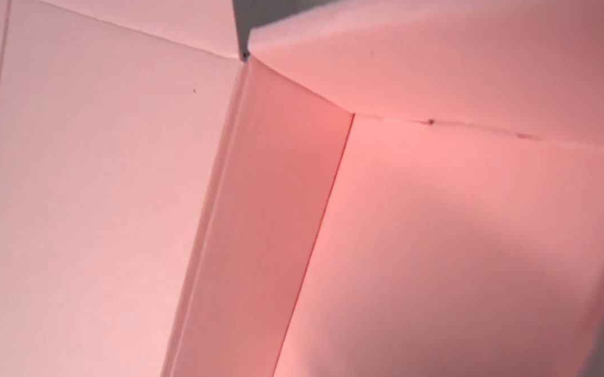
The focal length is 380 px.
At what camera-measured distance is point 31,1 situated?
15.8 cm

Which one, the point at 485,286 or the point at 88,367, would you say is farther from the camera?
the point at 88,367

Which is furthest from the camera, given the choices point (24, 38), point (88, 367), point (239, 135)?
point (24, 38)

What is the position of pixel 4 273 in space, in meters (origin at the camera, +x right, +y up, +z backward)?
(-0.116, -0.032, -0.157)

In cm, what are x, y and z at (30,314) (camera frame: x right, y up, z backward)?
(-10.3, -4.6, -14.8)

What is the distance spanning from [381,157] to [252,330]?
0.069m

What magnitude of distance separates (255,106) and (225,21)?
0.022 meters

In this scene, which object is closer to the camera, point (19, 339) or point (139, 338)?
point (139, 338)

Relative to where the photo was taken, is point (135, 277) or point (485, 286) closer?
point (485, 286)

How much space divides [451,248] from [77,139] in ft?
0.420

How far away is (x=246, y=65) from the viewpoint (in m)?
0.109

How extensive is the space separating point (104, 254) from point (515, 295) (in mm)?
125

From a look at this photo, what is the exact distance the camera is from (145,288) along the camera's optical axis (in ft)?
0.396

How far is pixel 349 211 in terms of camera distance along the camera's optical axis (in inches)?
4.94

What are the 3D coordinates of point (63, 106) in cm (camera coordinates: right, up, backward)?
(-8.3, 2.5, -14.6)

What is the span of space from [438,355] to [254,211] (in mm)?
66

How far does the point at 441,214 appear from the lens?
0.104 meters

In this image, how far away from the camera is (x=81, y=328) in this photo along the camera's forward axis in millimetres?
134

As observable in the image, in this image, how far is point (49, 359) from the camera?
142 millimetres

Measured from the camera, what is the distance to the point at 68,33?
0.146 metres

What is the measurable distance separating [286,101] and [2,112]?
12.1 cm

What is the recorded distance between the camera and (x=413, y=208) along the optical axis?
11.0 cm

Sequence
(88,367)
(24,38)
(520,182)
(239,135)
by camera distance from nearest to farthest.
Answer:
(520,182) < (239,135) < (88,367) < (24,38)
